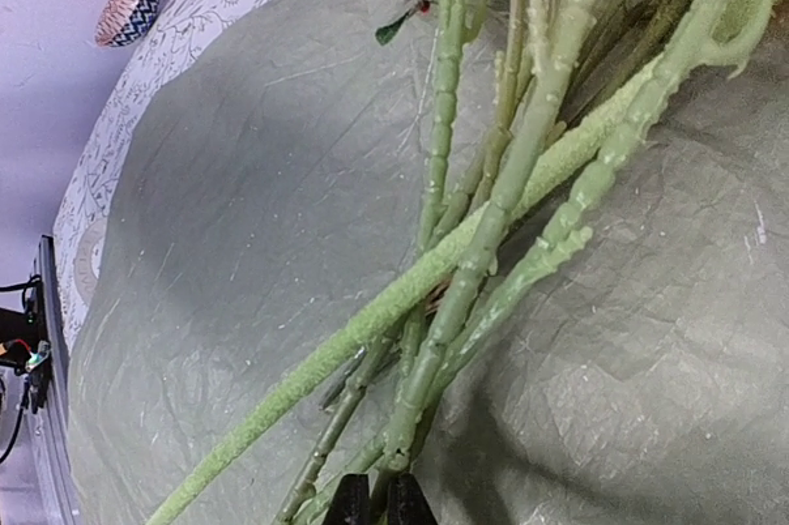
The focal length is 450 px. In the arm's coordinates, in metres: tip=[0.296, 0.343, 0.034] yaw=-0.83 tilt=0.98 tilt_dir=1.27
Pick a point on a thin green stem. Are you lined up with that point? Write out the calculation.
Thin green stem: at (408, 430)
Going straight down, the gripper lands at: (378, 490)
Gap right in the image ≈ 0.011 m
Gap up in the image ≈ 0.014 m
Image right, in the arm's axes = (cos(yaw), sin(yaw)) = (cos(-0.83), sin(-0.83)) = (0.675, -0.738)
Image up, in the arm's axes = (-sin(yaw), cos(yaw)) = (0.738, 0.675)
Move = gap right · image right + gap up · image up = 0.011 · (0.675, -0.738) + 0.014 · (0.738, 0.675) = (0.018, 0.001) m
Goal = tip + move = (0.296, 0.343) + (0.018, 0.001) = (0.314, 0.344) m
Length of the move = √(0.018² + 0.001²) = 0.018 m
Lined up (within 0.02 m)? 0.018 < 0.02, so yes
